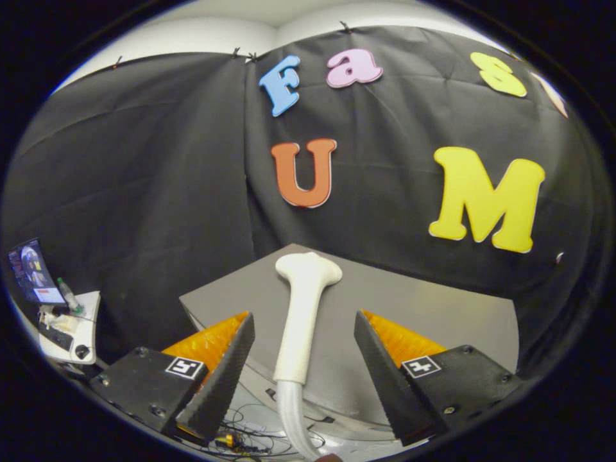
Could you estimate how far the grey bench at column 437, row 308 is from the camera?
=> 219 millimeters
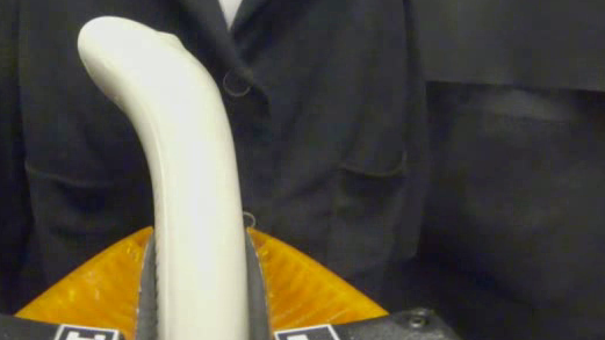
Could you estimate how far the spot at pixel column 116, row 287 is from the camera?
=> 95 millimeters
